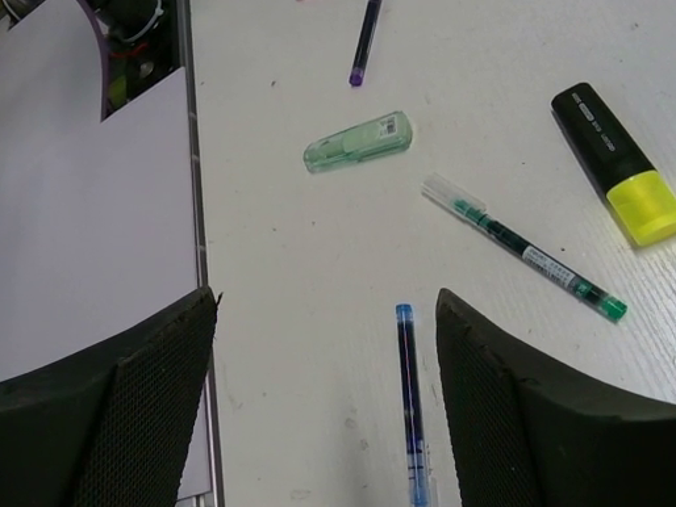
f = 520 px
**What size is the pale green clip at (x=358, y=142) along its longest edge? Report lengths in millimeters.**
roughly 85 mm

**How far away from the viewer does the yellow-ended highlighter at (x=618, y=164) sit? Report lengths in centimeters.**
roughly 27 cm

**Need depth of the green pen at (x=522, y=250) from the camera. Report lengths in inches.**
roughly 11 in

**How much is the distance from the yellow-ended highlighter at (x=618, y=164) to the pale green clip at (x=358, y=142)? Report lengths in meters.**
roughly 0.17 m

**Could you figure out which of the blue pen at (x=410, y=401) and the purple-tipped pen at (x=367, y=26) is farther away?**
the purple-tipped pen

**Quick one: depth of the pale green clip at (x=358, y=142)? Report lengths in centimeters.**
roughly 37 cm

